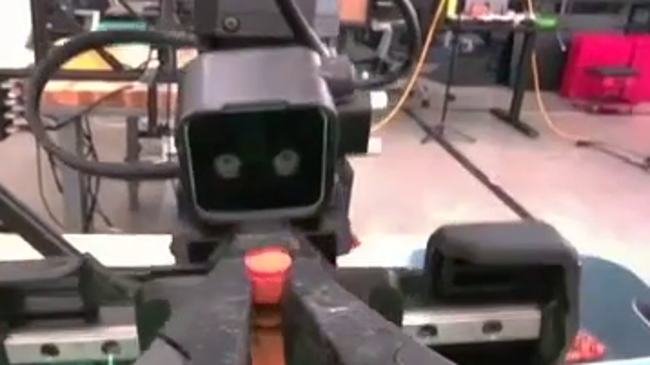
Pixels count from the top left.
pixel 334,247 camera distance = 7.9 in.
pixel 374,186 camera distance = 128.2 in.
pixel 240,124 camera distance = 6.9 in.
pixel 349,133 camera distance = 7.6 in.
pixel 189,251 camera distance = 7.4 in.
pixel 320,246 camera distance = 7.7 in.
